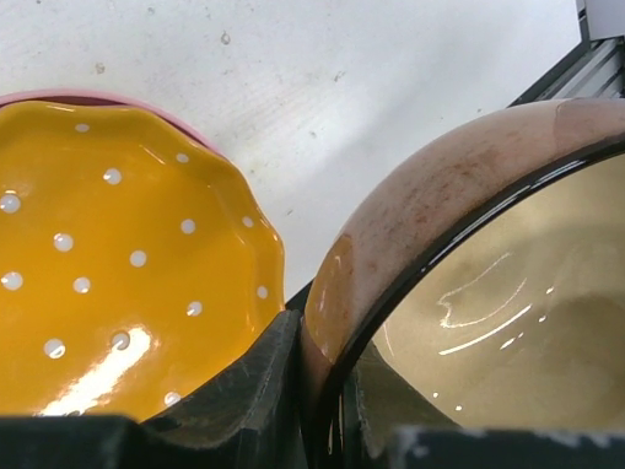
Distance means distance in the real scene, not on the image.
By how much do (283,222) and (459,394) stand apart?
0.759 ft

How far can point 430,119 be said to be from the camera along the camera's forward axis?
0.453 meters

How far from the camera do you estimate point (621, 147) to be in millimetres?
87

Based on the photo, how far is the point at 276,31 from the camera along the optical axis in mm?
352

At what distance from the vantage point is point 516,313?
16.8 cm

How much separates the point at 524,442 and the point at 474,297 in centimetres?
13.9

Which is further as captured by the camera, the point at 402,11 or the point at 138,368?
the point at 402,11

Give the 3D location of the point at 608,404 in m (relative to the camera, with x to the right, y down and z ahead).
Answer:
(0.094, 0.054, 0.160)

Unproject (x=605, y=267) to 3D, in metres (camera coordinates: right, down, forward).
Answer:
(0.089, 0.010, 0.155)

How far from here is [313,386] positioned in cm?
10.2

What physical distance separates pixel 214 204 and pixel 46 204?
0.079m

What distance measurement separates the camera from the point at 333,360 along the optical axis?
95 mm

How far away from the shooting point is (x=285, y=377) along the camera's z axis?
100mm

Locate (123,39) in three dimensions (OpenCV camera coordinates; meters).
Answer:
(-0.101, -0.104, 0.296)

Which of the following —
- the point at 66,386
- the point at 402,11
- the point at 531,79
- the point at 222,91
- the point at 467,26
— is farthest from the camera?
the point at 531,79

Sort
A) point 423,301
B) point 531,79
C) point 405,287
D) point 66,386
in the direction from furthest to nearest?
point 531,79, point 66,386, point 423,301, point 405,287

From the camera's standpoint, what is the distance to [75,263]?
0.254 m

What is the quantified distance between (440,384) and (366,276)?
8.4 cm

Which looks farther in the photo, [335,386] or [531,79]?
[531,79]

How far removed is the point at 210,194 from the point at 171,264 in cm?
4.2

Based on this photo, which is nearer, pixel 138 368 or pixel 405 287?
pixel 405 287

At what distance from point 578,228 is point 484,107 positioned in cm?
37.2

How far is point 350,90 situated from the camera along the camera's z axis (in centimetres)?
39.6
